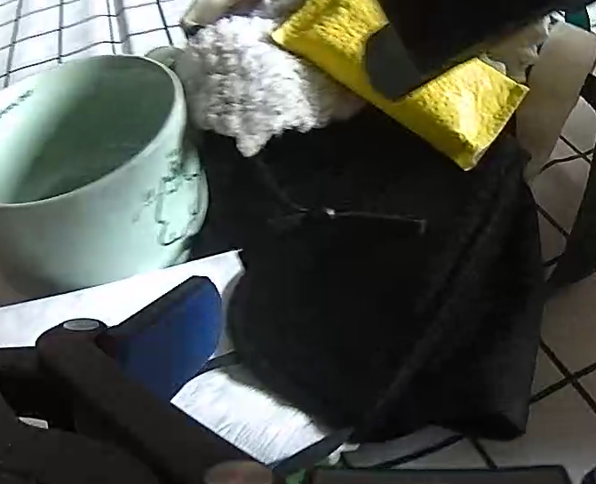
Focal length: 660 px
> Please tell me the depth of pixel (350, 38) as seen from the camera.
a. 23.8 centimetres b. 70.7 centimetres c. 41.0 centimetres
a. 23.8 centimetres
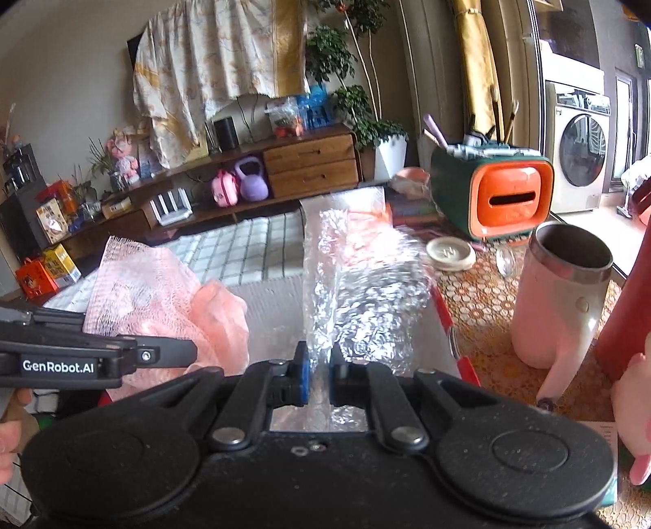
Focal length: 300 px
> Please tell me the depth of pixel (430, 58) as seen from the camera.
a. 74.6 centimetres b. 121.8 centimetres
b. 121.8 centimetres
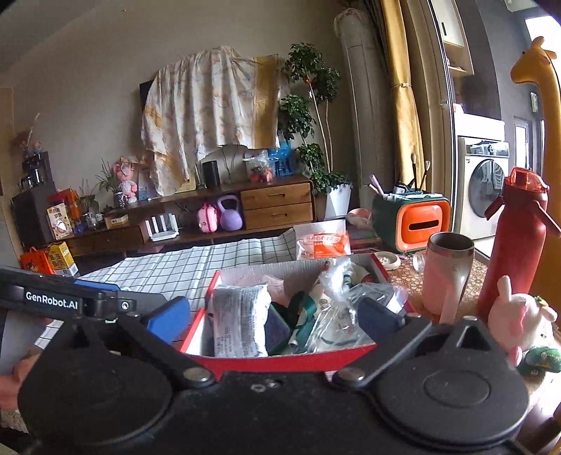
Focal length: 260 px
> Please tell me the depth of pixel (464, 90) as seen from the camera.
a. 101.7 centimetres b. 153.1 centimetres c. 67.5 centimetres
b. 153.1 centimetres
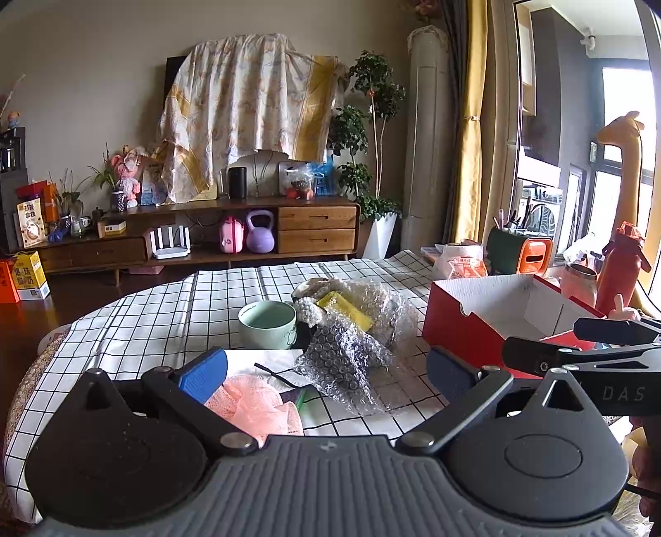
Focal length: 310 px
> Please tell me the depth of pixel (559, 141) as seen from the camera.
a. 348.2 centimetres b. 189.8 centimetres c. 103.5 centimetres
b. 189.8 centimetres
